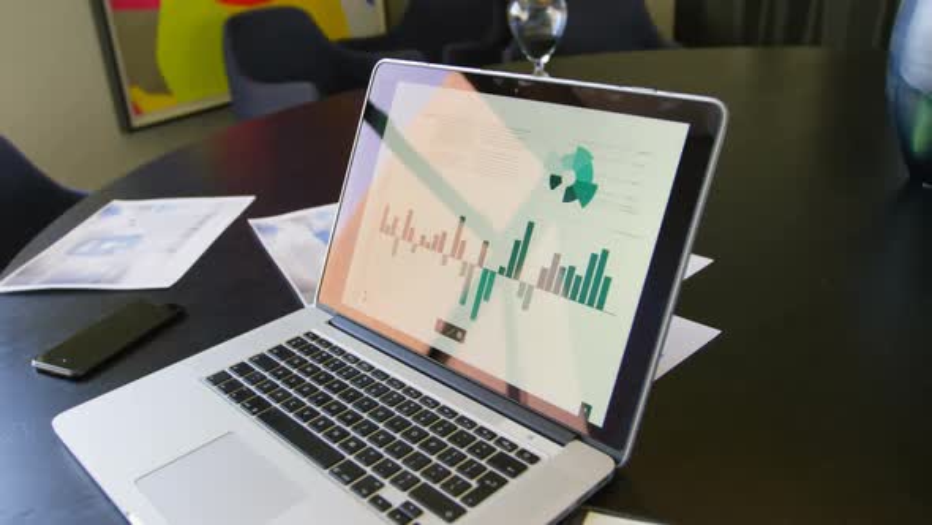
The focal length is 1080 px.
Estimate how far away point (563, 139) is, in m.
0.777
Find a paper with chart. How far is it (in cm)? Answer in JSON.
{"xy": [297, 245], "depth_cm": 111.5}
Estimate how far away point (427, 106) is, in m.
0.879
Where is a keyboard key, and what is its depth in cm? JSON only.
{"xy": [300, 438], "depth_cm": 75.7}
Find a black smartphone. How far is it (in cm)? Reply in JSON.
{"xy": [106, 339], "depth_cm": 93.4}
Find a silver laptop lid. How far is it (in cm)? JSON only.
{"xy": [523, 233], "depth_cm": 79.3}
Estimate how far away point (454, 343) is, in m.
0.810
